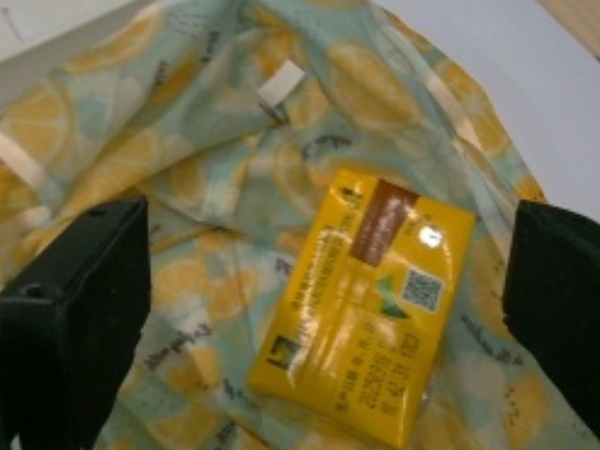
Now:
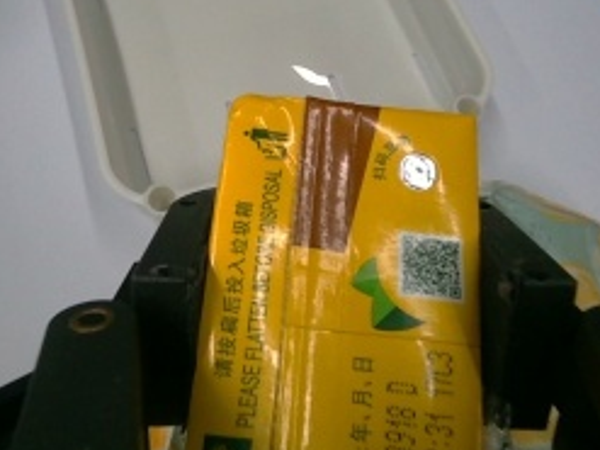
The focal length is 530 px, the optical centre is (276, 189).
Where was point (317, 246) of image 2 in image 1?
moved
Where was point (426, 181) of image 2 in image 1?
moved
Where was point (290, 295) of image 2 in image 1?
moved
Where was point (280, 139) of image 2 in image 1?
moved
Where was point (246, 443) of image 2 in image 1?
moved
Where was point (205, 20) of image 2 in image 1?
out of view
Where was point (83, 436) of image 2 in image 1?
on the gripper
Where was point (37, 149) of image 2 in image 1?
out of view
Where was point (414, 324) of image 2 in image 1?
moved
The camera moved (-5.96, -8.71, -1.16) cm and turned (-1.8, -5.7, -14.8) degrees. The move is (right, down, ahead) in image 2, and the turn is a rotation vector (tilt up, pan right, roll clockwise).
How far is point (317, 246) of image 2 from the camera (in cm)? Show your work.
Same point in image 1: it moved, so can't triangulate
Depth ≈ 8.1 cm
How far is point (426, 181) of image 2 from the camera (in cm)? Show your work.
Same point in image 1: it moved, so can't triangulate
Depth ≈ 8.5 cm
